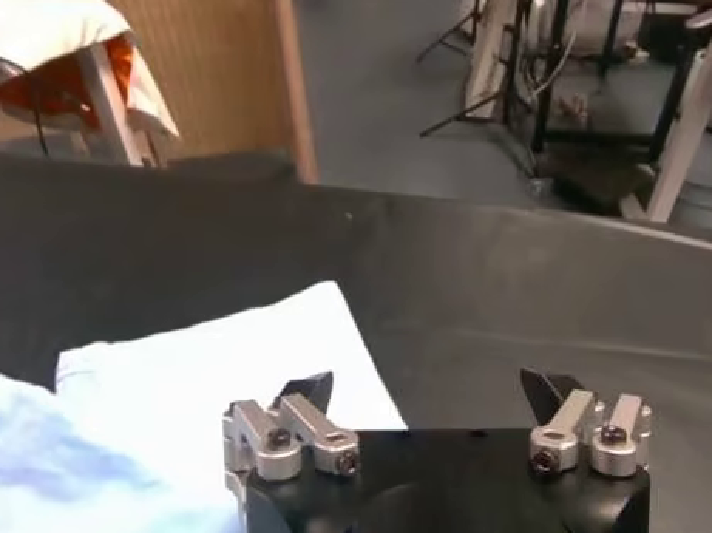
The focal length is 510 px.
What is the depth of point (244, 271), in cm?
35.3
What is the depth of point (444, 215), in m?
0.404
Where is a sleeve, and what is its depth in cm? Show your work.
Position in the image: (218, 374)
Edge pixels: (91, 431), (370, 357)
Apparent size = √((370 − 91)² + (431 − 357)²) = 289 px
Actual size ≈ 14.9 cm
Distance = focal length × actual size / apparent size = 510 × 14.9 / 289 = 26.3 cm
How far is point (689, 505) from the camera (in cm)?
23.4
